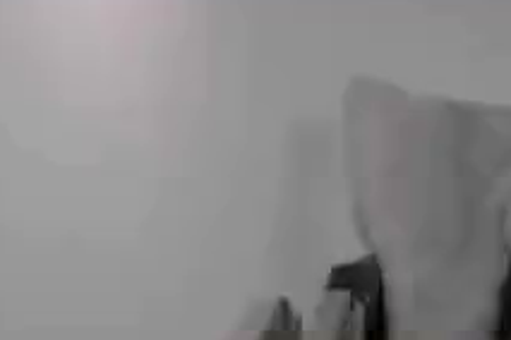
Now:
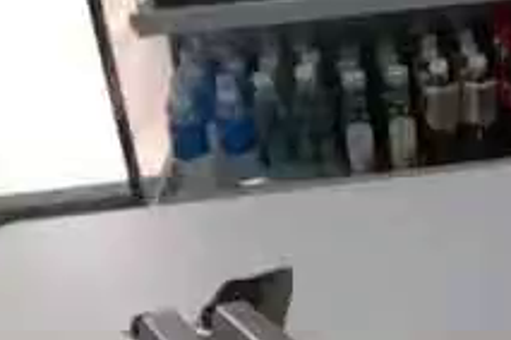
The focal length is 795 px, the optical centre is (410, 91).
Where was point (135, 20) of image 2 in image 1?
out of view
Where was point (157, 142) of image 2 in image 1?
out of view
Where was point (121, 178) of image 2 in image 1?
out of view
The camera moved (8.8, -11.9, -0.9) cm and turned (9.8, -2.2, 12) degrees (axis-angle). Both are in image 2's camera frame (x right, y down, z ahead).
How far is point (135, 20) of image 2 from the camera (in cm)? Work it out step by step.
Same point in image 1: out of view, so can't triangulate
Estimated depth ≈ 126.5 cm
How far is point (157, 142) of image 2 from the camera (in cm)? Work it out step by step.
Same point in image 1: out of view, so can't triangulate
Estimated depth ≈ 196.2 cm
